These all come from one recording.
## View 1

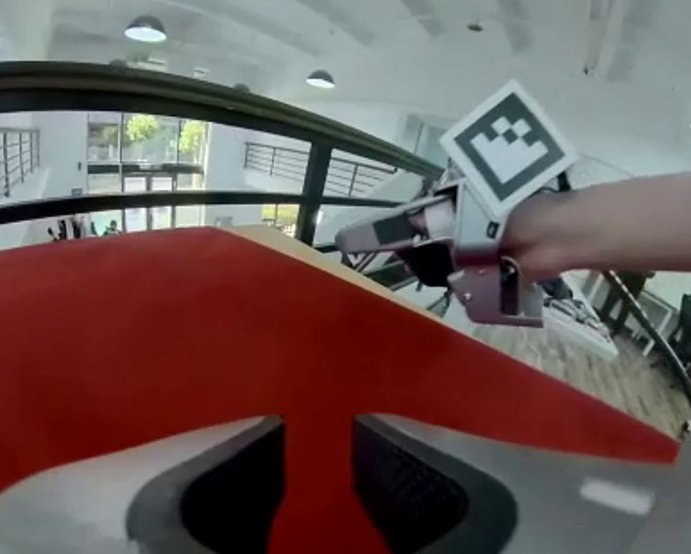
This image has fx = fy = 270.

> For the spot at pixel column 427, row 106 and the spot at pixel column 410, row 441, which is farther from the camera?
The spot at pixel column 427, row 106.
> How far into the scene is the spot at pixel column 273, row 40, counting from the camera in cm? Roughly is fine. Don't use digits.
Four hundred sixty-five centimetres.
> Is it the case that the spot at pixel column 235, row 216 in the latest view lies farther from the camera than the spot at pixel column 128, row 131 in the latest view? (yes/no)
Yes.
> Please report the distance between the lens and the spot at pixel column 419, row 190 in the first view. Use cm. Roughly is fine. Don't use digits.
Four hundred eighty-two centimetres.
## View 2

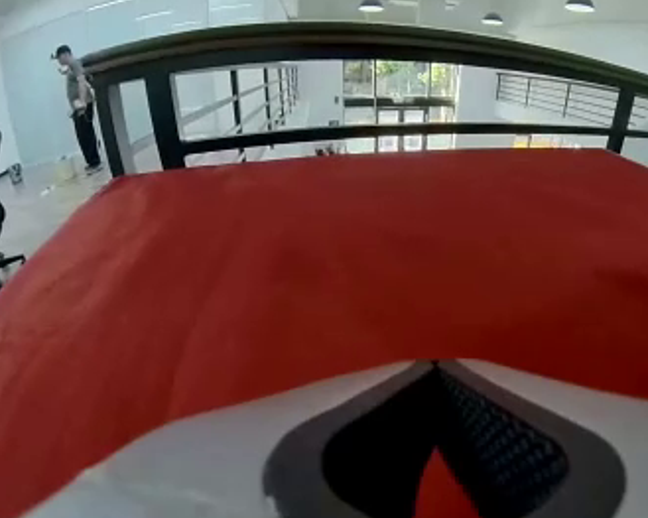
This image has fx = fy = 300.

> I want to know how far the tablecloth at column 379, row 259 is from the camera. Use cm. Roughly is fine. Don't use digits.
Thirty-one centimetres.
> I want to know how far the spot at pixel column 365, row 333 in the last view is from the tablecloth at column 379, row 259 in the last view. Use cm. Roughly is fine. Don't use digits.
Ten centimetres.
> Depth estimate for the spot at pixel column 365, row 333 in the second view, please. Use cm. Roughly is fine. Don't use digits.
Twenty-three centimetres.
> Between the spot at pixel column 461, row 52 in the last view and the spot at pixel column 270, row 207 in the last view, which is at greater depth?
The spot at pixel column 461, row 52 in the last view.
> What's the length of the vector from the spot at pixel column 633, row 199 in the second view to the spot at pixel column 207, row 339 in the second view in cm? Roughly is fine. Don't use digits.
Sixty-four centimetres.
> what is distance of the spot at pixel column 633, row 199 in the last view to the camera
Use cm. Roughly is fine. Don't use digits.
Thirty-three centimetres.
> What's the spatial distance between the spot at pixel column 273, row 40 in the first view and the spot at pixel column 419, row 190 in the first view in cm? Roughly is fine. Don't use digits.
Four hundred fifty-six centimetres.
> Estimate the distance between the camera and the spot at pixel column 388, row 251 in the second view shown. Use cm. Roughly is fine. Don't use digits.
Thirty-two centimetres.
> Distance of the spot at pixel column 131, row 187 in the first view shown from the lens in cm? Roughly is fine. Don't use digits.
Six hundred one centimetres.
